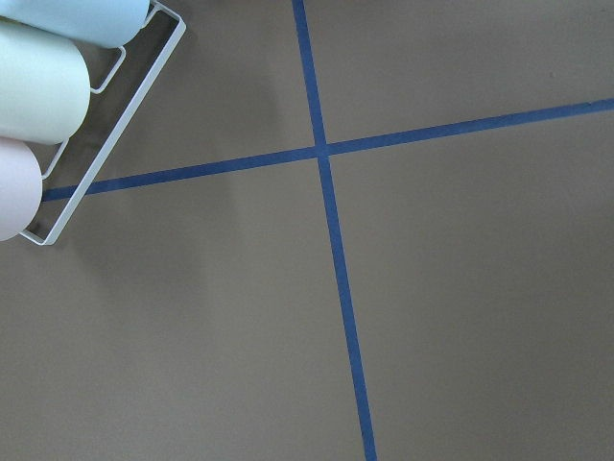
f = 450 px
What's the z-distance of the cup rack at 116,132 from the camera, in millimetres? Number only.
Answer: 386
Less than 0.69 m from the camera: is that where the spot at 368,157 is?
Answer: Yes.
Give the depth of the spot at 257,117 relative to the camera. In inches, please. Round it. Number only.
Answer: 15
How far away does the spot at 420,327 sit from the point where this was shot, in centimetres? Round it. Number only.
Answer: 39
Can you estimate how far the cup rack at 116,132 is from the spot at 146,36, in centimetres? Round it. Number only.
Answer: 9
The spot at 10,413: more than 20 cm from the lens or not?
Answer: Yes.
